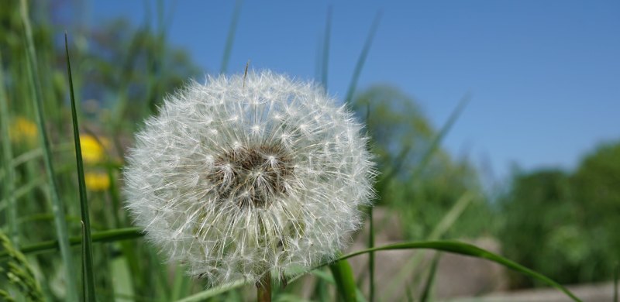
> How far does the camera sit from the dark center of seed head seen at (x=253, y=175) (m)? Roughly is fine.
0.15 meters.
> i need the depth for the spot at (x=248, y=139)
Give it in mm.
154 millimeters.
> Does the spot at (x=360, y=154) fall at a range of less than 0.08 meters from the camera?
No.
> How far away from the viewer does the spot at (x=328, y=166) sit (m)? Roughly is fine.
0.15 meters.
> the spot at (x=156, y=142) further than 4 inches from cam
Yes.
